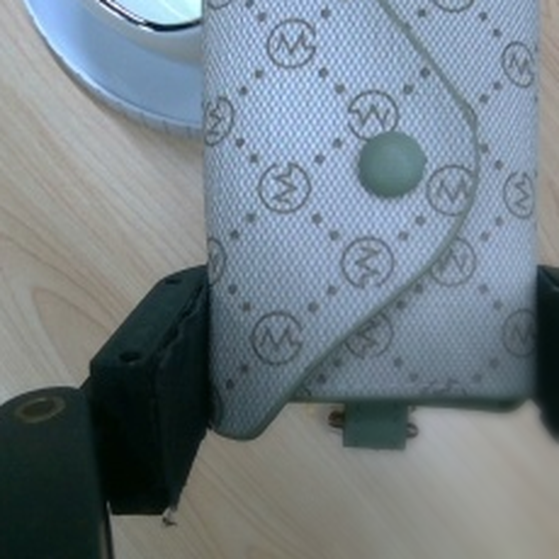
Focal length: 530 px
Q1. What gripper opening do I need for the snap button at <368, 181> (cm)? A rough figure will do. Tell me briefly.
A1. Maybe 1 cm.

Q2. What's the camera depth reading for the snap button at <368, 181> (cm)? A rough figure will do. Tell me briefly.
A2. It's about 8 cm away.

